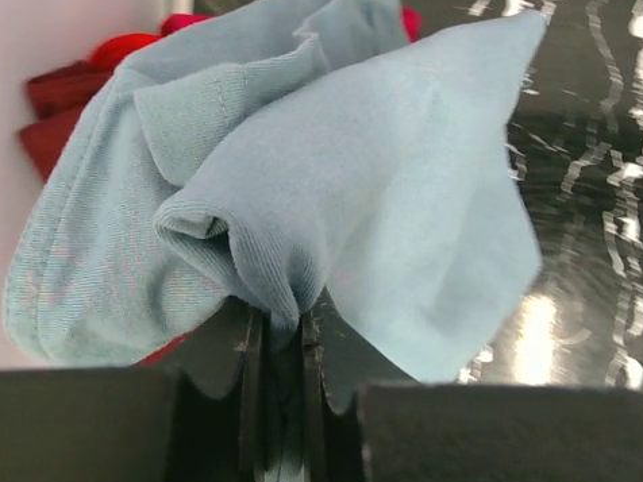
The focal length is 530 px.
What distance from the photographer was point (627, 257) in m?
0.371

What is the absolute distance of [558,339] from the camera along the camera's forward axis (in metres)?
0.381

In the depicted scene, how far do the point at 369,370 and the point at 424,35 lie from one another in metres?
0.352

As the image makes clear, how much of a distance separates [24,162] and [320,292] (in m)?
0.277

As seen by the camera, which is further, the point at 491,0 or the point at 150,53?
the point at 491,0

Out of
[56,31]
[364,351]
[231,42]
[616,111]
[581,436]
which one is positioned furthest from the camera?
[616,111]

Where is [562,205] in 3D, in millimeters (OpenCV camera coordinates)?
(168, -25, 375)

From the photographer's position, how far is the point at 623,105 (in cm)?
36.5

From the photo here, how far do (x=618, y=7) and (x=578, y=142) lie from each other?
0.313ft

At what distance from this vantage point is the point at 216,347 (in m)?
0.088

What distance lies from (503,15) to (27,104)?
32.7 centimetres

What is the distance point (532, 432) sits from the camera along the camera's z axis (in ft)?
0.108

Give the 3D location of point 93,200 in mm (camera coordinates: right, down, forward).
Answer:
(-68, -12, 153)

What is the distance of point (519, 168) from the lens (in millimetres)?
377

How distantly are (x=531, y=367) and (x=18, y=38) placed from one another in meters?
0.402

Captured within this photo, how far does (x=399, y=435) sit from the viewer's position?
0.044 metres

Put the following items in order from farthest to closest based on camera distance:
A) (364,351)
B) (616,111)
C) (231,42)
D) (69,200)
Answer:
(616,111), (231,42), (69,200), (364,351)

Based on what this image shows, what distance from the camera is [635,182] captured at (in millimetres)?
367

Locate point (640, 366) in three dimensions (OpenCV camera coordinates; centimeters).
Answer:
(21.8, 8.6, 37.4)

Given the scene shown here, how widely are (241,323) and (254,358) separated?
18 mm

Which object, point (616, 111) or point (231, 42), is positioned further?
point (616, 111)

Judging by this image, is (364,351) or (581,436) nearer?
(581,436)

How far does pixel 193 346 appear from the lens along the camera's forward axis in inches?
3.49
